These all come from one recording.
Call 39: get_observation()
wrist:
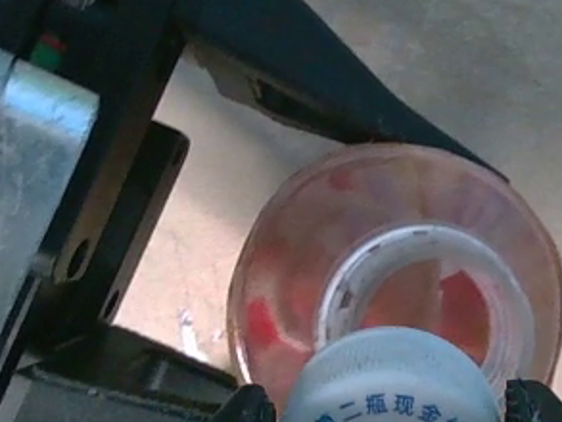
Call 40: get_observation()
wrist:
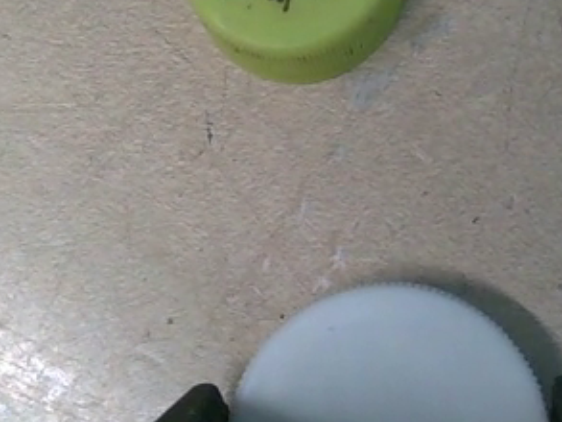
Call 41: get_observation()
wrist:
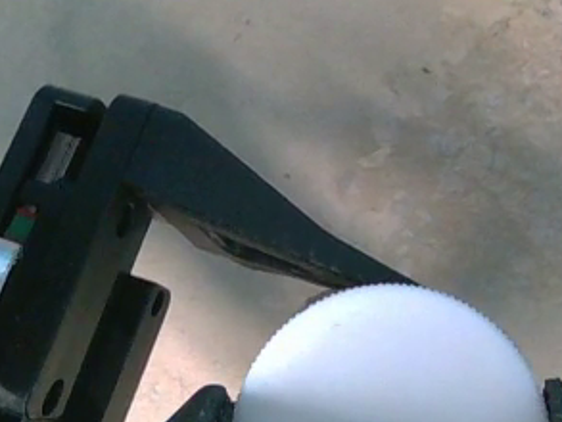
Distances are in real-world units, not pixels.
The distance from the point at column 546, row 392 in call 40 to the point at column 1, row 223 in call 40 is 3.1 inches.
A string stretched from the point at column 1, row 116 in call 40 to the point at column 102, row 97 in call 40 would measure 0.6 inches.
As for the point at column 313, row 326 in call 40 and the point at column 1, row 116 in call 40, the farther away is the point at column 1, row 116 in call 40.
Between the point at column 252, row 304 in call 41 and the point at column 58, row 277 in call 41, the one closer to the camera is the point at column 58, row 277 in call 41.
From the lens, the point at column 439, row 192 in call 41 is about 12.0 inches away.
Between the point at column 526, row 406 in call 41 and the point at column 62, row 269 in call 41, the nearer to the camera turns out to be the point at column 526, row 406 in call 41.
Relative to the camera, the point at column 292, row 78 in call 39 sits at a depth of 5.6 inches.
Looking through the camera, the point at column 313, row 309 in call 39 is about 5.5 inches away.
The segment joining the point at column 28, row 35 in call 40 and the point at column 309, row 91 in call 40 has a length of 1.7 inches.
